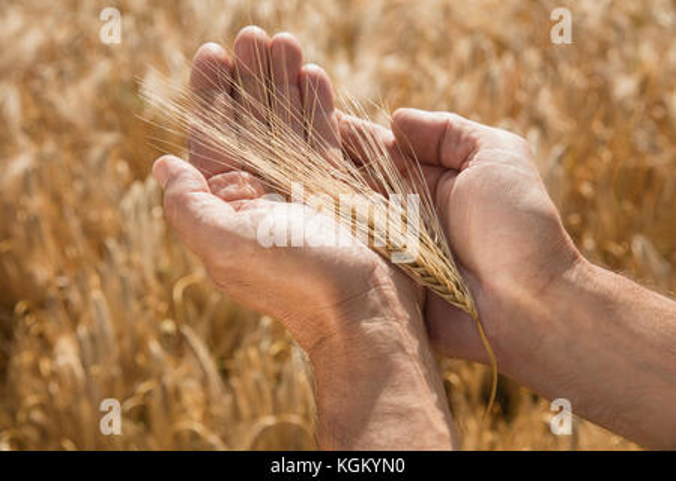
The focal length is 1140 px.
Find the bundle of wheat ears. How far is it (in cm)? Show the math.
Position in the image: (319, 173)
Edges: (156, 77), (496, 366)
Apparent size = √((496 − 156)² + (366 − 77)²) = 446 px
True size ≈ 21.0 cm
Distance from the camera = focal length × true size ÷ apparent size = 1140 × 21.0 ÷ 446 = 53.7 cm
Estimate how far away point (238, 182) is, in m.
0.542
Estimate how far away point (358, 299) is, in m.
0.505
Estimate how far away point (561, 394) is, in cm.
52.8
